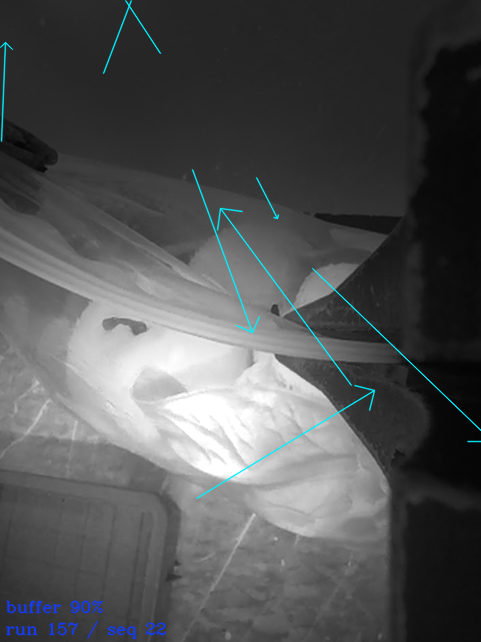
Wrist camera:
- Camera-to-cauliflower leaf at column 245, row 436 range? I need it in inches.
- Roughly 7.0 in
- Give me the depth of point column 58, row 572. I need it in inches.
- Roughly 19.6 in
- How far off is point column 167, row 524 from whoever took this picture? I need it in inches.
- Roughly 16.6 in
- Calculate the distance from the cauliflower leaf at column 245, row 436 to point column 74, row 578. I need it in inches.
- Roughly 15.3 in
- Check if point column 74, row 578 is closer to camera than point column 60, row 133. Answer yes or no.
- Yes
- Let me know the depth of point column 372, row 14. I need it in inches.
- Roughly 21.3 in
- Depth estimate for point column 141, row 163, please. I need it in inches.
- Roughly 22.6 in
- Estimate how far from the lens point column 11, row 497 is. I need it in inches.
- Roughly 20.8 in
